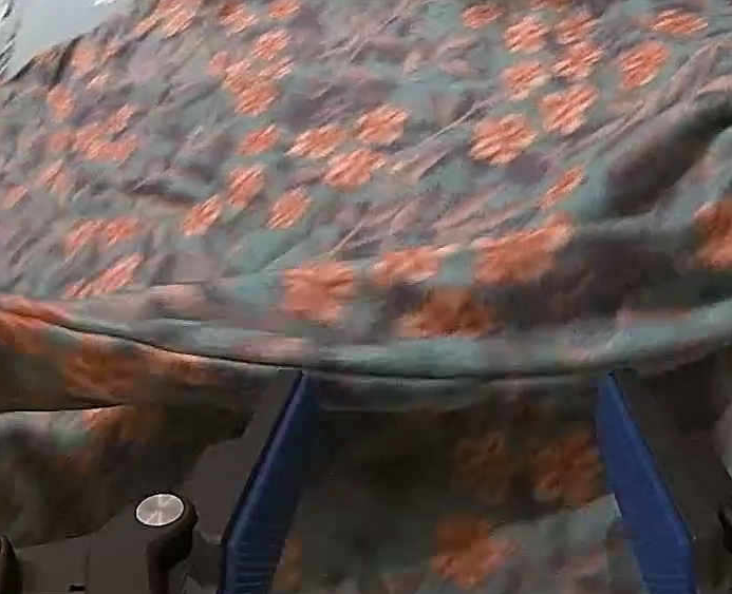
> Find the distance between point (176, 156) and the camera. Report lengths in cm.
~27.0 centimetres
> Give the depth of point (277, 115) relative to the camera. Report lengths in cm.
~25.6 centimetres
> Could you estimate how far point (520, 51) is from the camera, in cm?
~22.4 centimetres
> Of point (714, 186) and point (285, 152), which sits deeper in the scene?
Point (285, 152)
